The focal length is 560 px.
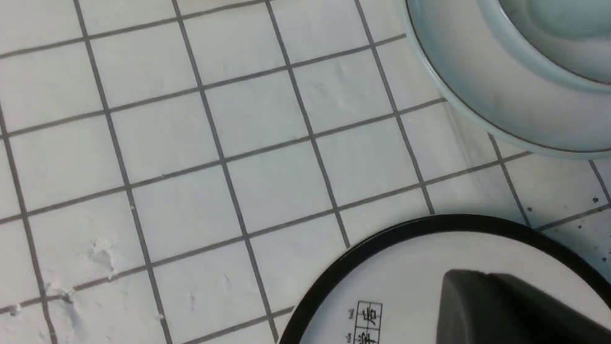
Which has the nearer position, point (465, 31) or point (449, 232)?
point (449, 232)

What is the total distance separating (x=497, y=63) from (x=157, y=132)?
7.02 inches

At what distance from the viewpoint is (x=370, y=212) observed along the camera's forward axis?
11.01 inches

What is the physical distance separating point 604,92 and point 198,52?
0.637ft

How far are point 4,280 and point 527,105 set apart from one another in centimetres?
26.8

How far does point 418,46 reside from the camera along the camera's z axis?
0.916 feet

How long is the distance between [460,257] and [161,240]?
0.143 metres

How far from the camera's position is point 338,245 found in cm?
27.4

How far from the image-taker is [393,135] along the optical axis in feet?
0.948

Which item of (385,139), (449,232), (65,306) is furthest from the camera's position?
(385,139)

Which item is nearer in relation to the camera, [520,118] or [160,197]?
[160,197]

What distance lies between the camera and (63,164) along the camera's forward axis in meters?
0.256

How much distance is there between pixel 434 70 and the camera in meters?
0.280

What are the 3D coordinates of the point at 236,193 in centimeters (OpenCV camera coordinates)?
(-3.4, 1.0, 26.9)

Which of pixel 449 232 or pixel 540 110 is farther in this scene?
pixel 540 110

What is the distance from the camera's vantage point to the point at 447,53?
0.289 meters

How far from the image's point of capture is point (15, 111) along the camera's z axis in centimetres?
25.7

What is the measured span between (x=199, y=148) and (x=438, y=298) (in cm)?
13.6

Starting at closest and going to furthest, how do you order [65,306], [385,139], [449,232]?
[65,306] < [449,232] < [385,139]

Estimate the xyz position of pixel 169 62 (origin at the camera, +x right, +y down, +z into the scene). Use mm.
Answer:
(-68, -55, 274)

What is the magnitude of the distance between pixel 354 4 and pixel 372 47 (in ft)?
0.082

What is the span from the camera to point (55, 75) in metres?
0.263

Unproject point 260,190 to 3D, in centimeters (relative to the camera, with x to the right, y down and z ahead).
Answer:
(-2.2, 0.9, 27.1)
